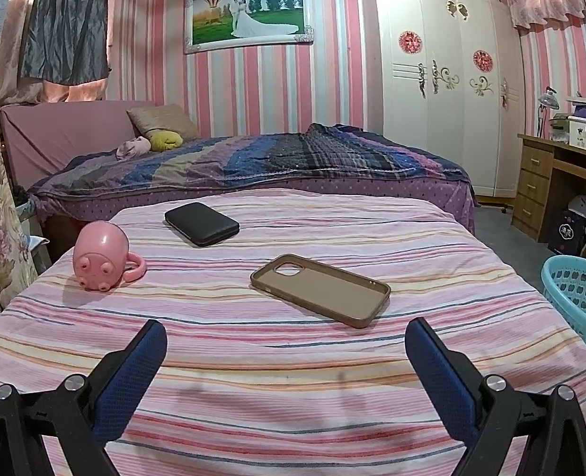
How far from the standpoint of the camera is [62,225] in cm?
112.2

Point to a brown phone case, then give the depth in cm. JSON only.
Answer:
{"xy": [321, 290], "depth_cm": 31.7}

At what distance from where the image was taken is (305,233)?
464 millimetres

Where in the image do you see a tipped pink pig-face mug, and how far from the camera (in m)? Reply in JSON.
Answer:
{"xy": [102, 262], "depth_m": 0.296}

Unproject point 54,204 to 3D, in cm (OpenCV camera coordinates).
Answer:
(-113.9, -16.4, 105.4)

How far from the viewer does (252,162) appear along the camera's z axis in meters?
1.097

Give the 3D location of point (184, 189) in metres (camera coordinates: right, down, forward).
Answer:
(-0.406, -0.185, 1.041)

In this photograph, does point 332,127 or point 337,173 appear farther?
point 332,127

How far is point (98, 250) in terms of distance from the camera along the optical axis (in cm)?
29.7

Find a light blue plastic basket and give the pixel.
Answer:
(581, 309)

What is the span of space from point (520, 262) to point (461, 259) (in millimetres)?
1494

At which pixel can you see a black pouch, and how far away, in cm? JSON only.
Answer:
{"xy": [201, 224], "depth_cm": 47.5}

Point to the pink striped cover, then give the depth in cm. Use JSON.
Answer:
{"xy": [284, 389], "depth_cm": 19.6}

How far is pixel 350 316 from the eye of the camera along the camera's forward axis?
0.890ft

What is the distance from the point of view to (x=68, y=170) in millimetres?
1325

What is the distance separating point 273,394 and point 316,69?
3021 millimetres

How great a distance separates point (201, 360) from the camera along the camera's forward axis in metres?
0.220

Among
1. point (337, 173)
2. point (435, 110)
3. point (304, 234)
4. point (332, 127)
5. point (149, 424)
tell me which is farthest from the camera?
point (332, 127)

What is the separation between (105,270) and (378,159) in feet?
3.374

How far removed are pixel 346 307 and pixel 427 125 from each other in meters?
2.429

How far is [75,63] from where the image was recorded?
4.374ft
